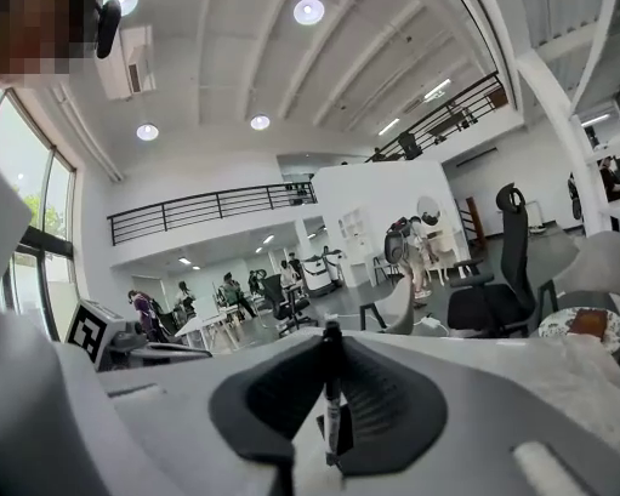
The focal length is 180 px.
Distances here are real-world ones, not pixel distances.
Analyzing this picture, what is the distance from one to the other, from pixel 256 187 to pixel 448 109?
226.89 inches

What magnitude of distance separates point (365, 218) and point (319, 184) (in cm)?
218.1

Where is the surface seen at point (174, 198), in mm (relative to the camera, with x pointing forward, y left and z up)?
(4466, 3784, 1347)

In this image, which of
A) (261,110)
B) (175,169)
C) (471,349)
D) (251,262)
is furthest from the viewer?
(251,262)

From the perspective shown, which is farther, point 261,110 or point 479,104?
point 261,110

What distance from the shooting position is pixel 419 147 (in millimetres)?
4399

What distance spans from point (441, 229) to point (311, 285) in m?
3.326

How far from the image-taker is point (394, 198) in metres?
3.560

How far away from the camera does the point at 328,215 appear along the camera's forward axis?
18.248ft

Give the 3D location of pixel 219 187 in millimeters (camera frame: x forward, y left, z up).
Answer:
(4986, 2667, 1739)

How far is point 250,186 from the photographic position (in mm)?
5354

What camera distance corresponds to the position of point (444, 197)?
2683mm

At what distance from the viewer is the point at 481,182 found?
11.147ft

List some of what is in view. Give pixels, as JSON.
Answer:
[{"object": "marker", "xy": [330, 404]}]

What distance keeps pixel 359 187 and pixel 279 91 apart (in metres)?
4.184

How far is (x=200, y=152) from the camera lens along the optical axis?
488.3 centimetres

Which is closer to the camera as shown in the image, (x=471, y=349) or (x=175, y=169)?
(x=471, y=349)

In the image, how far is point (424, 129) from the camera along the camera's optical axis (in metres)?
4.115
